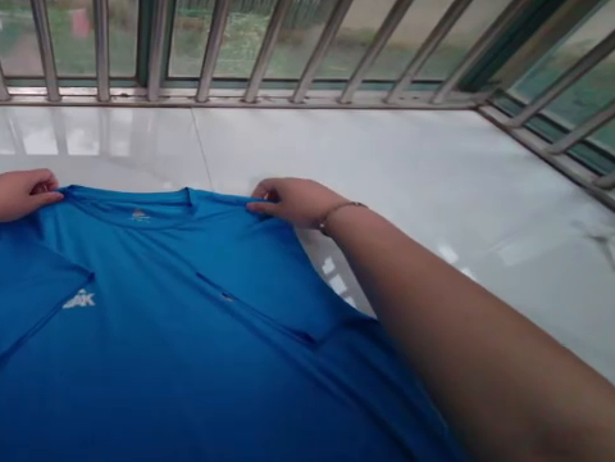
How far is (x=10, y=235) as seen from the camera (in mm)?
447

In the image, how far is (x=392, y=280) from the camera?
0.44 meters

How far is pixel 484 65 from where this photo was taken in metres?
0.94

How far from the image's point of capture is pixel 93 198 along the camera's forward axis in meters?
0.52

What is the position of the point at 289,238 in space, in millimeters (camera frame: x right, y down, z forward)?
(-25, 15, 607)

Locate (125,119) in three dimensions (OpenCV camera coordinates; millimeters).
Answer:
(-369, -298, 774)

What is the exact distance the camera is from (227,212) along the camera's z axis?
60.3 centimetres

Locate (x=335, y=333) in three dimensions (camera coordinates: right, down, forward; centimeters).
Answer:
(1.9, 14.2, 54.5)

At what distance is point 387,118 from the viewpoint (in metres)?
0.94

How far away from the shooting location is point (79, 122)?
72.1 centimetres

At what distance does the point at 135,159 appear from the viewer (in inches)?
35.56

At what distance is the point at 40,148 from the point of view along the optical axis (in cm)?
75.8
